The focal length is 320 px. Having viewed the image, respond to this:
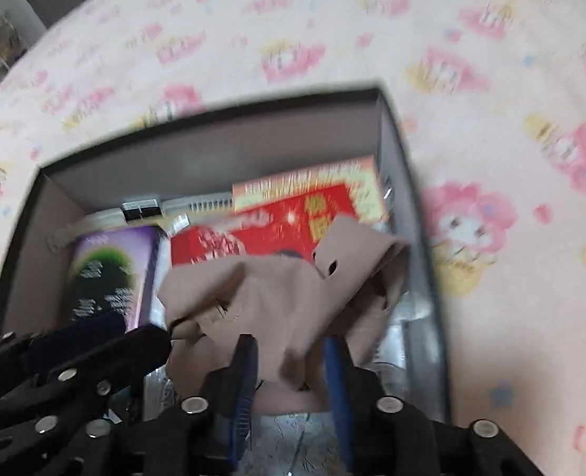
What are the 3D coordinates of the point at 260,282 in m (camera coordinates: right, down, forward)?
(-0.018, 0.025, 0.178)

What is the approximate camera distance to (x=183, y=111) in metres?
0.34

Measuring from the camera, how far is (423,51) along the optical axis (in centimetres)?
31.2

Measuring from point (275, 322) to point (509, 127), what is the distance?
0.28m

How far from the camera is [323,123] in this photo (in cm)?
20.8

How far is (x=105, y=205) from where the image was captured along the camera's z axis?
0.28m

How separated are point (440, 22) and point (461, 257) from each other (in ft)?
1.10

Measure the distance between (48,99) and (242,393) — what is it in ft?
2.32

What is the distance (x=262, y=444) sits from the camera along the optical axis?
15.2 centimetres

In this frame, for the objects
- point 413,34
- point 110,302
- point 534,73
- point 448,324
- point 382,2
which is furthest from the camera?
point 382,2

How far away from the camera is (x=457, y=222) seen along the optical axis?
0.726 feet

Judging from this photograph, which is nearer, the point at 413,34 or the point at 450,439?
the point at 450,439

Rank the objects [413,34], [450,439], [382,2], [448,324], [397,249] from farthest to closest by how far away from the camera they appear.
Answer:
[382,2], [413,34], [448,324], [397,249], [450,439]

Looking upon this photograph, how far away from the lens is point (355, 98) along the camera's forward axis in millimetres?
190

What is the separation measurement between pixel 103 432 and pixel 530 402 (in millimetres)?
233

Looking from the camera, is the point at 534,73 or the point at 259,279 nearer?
the point at 259,279

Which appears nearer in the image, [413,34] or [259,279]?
[259,279]

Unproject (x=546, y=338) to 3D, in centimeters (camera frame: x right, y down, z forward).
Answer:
(17.8, 6.6, 16.7)

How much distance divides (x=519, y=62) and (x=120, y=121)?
50.0 cm

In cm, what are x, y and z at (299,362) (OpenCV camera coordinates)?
(0.3, 6.3, 15.6)

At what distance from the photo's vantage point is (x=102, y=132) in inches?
14.40

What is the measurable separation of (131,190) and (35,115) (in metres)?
0.46

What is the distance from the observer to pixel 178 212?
0.27 meters
